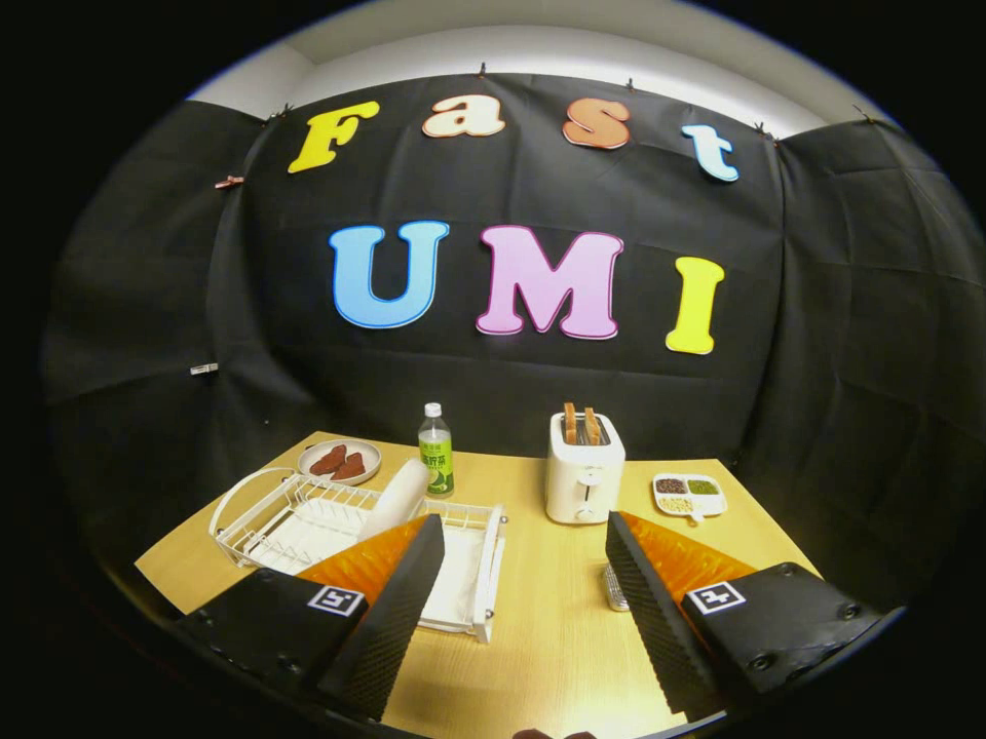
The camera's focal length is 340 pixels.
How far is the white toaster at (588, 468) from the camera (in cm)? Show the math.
True span: about 11.9 cm
Edge pixels: (547, 466), (622, 470)
Span in the image = sqrt((622 - 547)^2 + (470 - 466)^2) = 75 px
Distance = focal length * true span / span in the image = 340 * 11.9 / 75 = 53.9 cm
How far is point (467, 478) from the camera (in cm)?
69.2
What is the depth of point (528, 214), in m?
0.70
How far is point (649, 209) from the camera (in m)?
0.73
